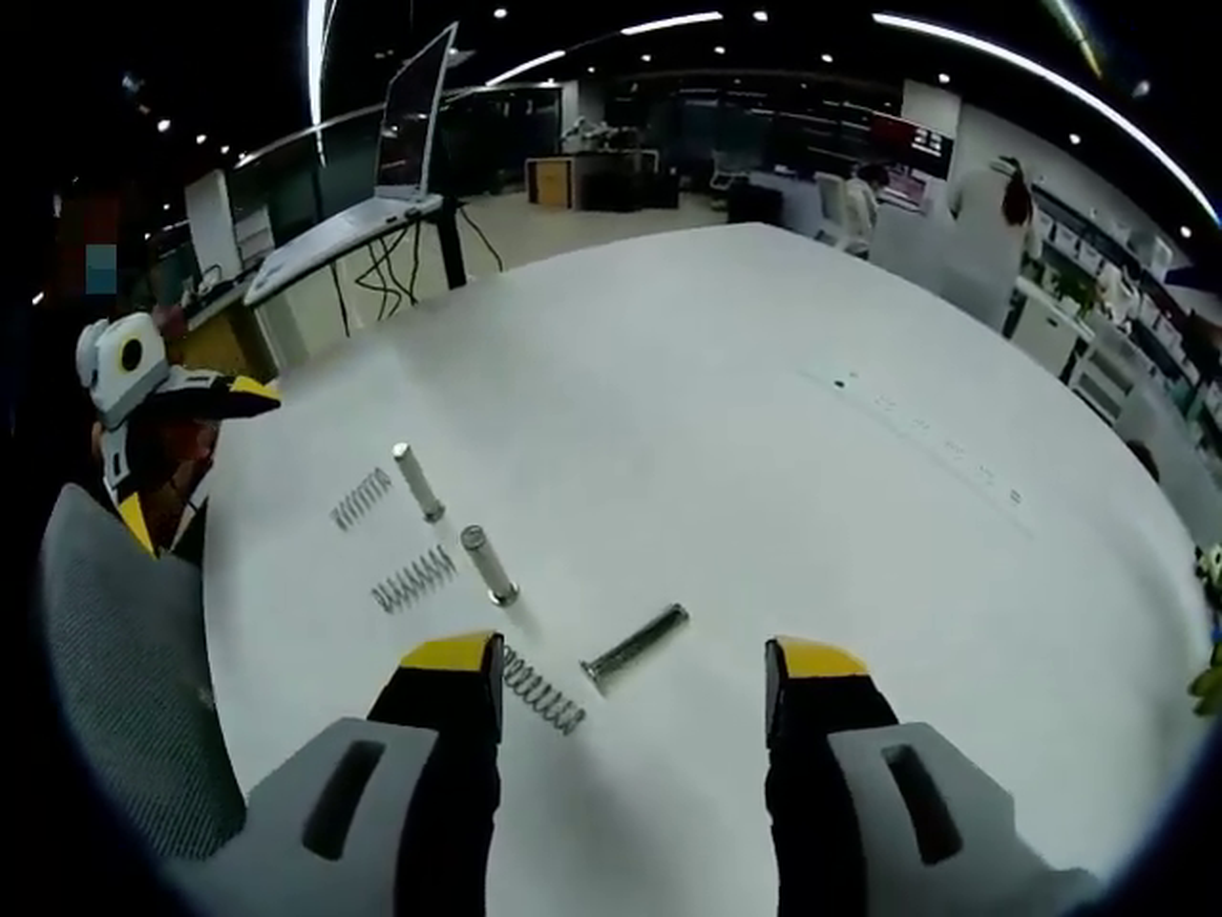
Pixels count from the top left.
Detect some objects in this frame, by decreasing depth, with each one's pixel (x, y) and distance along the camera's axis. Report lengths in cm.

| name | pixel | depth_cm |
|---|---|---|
| wooden cabinet | [550, 180] | 407.5 |
| white office chair | [730, 169] | 367.6 |
| white office chair | [831, 188] | 173.5 |
| clear plastic ruler | [951, 451] | 29.3 |
| metal spring | [379, 482] | 26.4 |
| metal spring | [434, 568] | 21.8 |
| metal bolt | [405, 461] | 20.5 |
| metal bolt | [503, 591] | 19.8 |
| metal bolt | [608, 665] | 18.2 |
| metal spring | [564, 715] | 16.5 |

